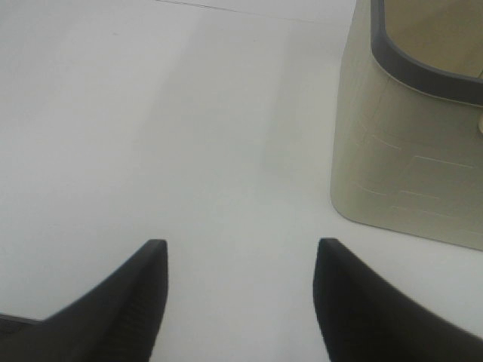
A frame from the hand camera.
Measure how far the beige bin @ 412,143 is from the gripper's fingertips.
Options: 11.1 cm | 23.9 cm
23.9 cm
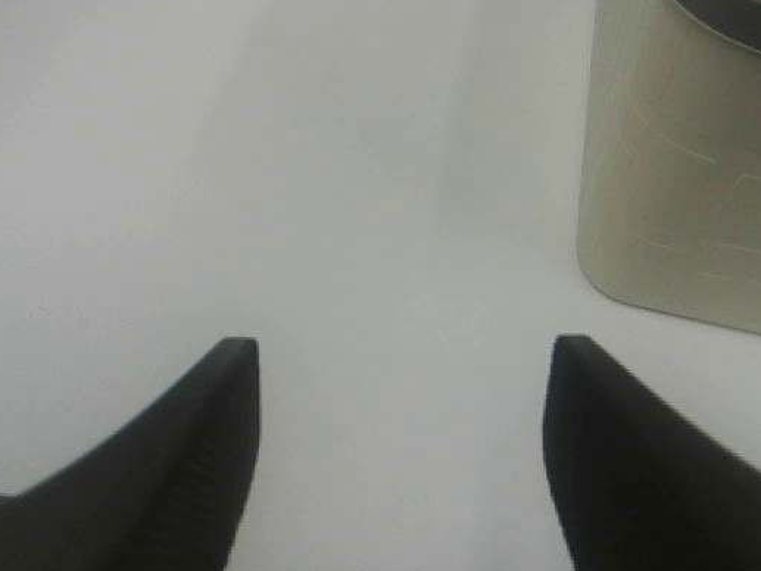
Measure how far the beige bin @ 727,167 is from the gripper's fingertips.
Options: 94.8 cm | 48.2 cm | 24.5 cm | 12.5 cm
24.5 cm
